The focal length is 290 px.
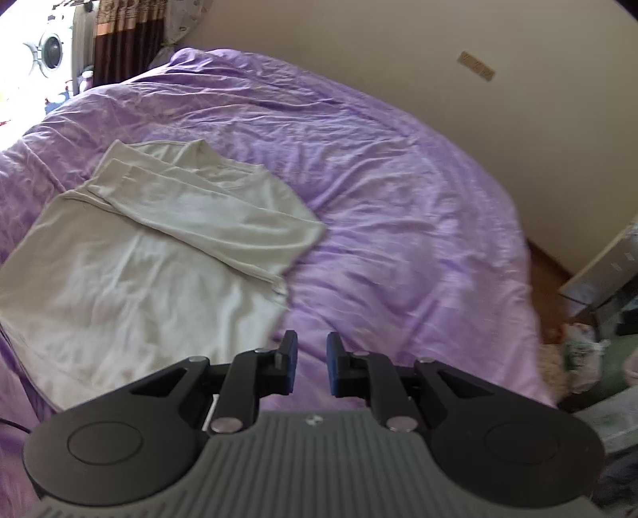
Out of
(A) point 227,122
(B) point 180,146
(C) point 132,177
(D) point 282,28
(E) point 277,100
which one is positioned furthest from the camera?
(D) point 282,28

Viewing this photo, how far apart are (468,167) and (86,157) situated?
1276mm

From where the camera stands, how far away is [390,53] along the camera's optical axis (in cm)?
150.2

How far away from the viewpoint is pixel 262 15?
148.3cm

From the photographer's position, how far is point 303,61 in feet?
5.533

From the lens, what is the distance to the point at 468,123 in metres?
1.640

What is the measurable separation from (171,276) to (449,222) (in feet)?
2.231

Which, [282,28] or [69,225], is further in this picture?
[282,28]

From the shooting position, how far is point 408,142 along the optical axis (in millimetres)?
1023

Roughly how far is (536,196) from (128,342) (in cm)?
250.9

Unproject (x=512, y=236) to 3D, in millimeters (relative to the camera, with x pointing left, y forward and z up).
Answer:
(-687, 863, 101)

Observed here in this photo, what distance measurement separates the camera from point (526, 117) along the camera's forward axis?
4.702 ft

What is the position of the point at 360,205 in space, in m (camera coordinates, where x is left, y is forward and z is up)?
(-0.110, 0.698, 0.144)

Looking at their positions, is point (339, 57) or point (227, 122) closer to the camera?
point (227, 122)

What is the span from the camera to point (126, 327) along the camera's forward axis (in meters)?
0.346

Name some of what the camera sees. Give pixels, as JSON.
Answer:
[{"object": "washing machine", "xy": [46, 52]}]

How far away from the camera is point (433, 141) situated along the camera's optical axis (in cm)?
105.9

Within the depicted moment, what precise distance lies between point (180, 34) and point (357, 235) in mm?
2160
